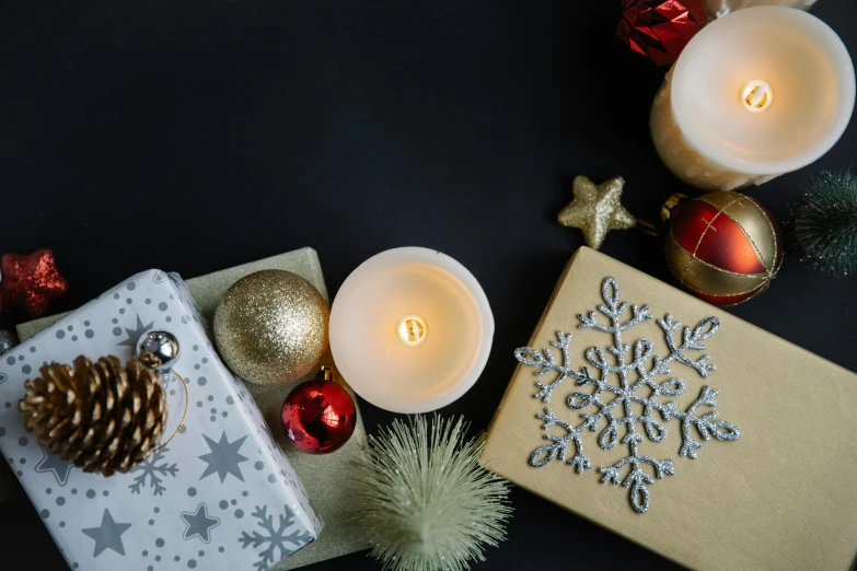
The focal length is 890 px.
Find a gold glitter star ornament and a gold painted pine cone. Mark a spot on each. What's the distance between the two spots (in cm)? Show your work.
Gold glitter star ornament: at (597, 210), depth ~ 48.2 cm
Gold painted pine cone: at (96, 412), depth ~ 38.4 cm
Offset across the image ~ 25.3 cm
Depth offset = 48.2 - 38.4 = 9.8 cm
Total distance = sqrt(offset across the image**2 + depth offset**2) = sqrt(25.3**2 + 9.8**2) = 27.1 cm
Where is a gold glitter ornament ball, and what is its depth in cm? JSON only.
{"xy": [271, 327], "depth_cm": 41.6}
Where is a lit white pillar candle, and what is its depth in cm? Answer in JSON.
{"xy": [412, 330], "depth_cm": 43.2}
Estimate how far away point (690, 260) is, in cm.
45.4
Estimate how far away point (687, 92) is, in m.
0.441
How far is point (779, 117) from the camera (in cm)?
44.6
